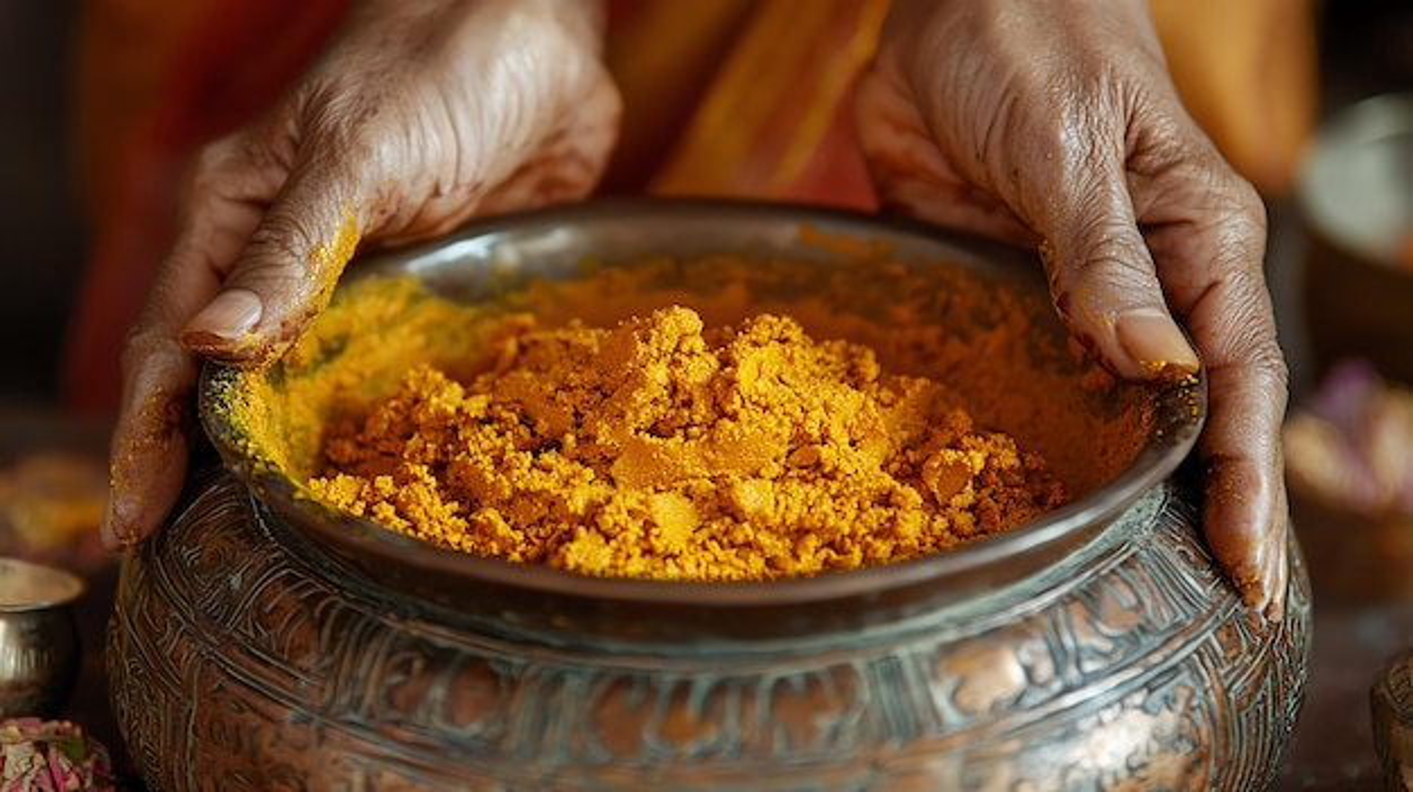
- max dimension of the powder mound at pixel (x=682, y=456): 16.1cm
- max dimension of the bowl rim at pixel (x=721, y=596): 19.5cm
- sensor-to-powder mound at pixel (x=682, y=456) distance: 56.2cm
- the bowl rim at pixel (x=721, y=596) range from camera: 48.2cm
